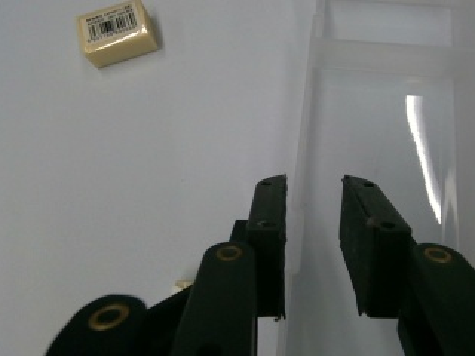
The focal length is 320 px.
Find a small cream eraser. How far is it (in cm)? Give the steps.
Position in the image: (115, 28)
Endpoints: (81, 44), (150, 22)
Apparent span = √((150 − 81)² + (44 − 22)²) = 72 px
Real span ≈ 3.4 cm
Distance from the camera = focal length × real span / apparent span = 320 × 3.4 / 72 = 15.1 cm
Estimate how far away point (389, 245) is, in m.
0.07
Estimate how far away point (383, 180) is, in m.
0.14
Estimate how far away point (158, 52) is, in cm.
16.2
